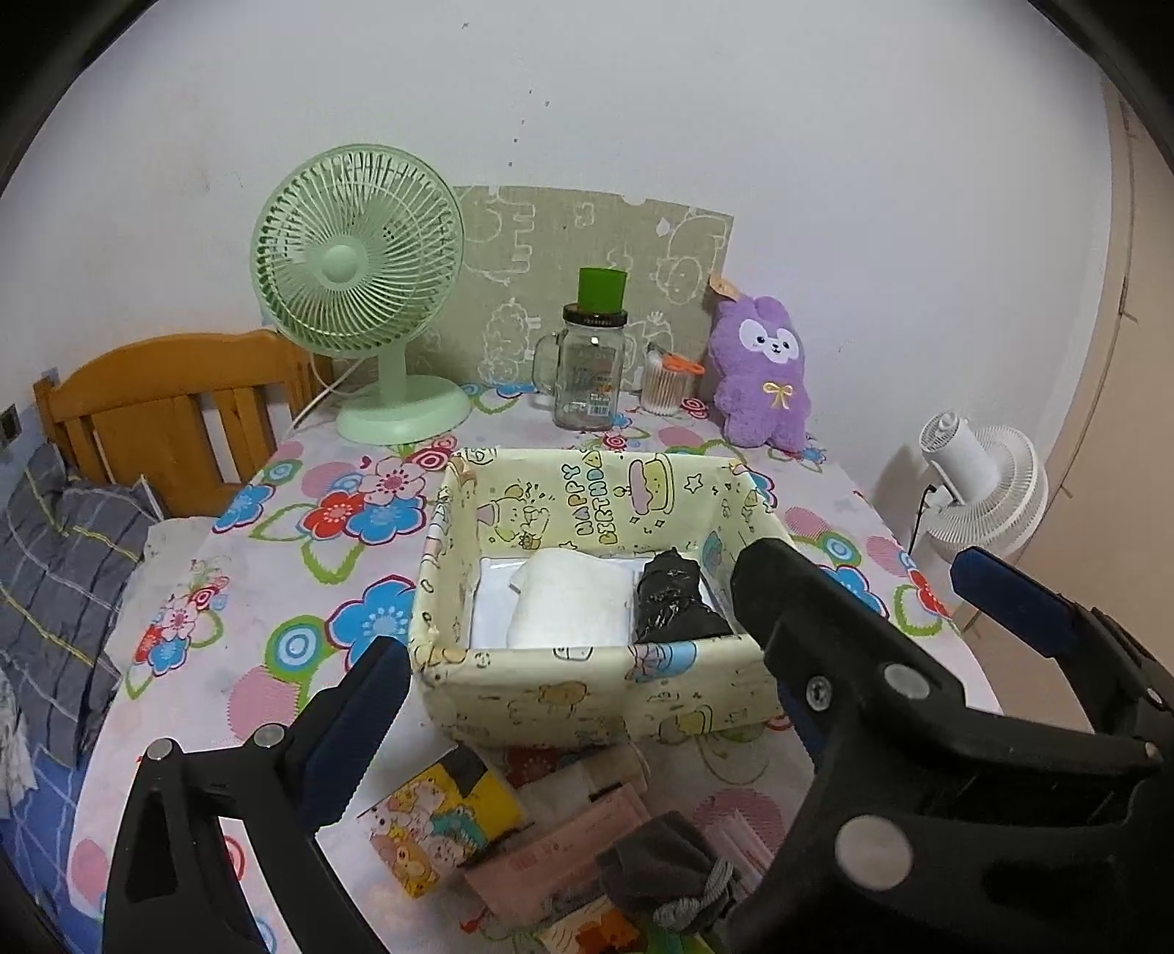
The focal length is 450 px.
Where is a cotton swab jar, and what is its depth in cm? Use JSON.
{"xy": [665, 378], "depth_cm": 54.9}
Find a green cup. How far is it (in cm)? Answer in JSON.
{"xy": [602, 291], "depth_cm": 43.8}
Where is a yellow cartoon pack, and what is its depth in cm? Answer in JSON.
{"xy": [441, 815], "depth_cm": 15.6}
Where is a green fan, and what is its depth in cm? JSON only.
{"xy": [360, 257], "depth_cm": 30.3}
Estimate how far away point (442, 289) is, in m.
0.367
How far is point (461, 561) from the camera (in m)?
0.249
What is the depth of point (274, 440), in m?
0.618
